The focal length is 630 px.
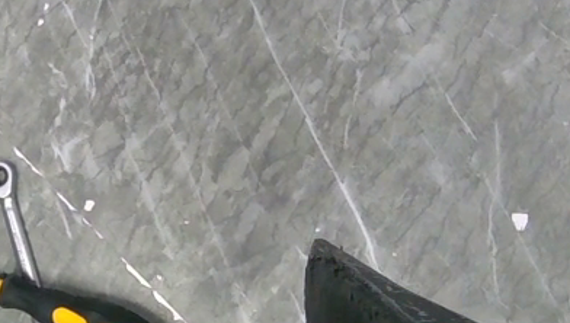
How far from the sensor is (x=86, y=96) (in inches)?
14.78

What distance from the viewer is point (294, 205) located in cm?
37.2

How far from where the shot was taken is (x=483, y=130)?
14.93 inches

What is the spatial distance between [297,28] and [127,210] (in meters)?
0.15

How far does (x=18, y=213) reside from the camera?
0.36 m

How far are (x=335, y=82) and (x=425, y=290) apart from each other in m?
0.13

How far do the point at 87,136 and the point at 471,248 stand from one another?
0.23 meters

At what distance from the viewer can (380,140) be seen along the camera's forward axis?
377mm

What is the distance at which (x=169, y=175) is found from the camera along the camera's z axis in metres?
0.37

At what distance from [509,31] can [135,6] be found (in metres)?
0.22

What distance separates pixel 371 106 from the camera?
0.38 metres

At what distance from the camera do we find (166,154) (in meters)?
0.37

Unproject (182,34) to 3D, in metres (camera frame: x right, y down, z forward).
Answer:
(-0.063, -0.078, 0.381)

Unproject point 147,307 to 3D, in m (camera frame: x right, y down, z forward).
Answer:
(-0.081, 0.086, 0.362)

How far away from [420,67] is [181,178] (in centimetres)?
15.2

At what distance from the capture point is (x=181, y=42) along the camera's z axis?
1.249 feet

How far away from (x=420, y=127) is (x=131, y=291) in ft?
0.63

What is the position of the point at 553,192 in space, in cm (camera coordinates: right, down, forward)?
(14.3, 1.7, 37.7)
